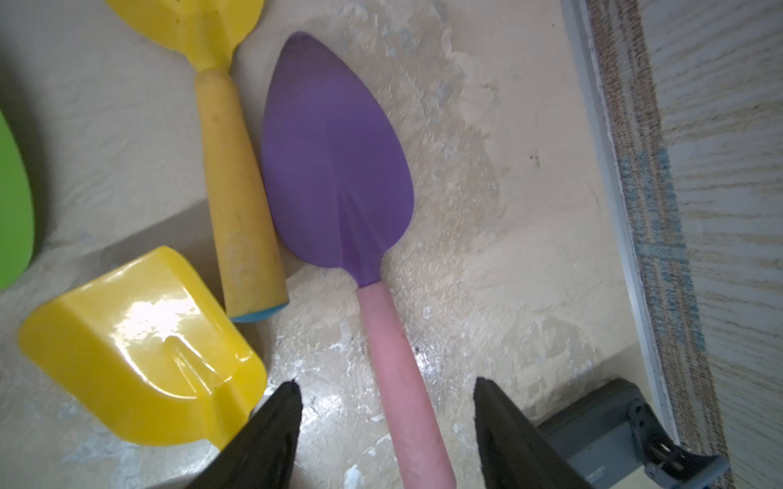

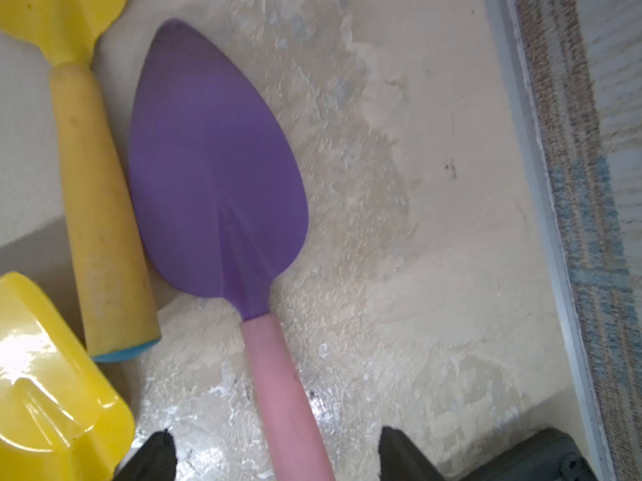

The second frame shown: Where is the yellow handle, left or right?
left
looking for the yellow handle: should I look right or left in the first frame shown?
left
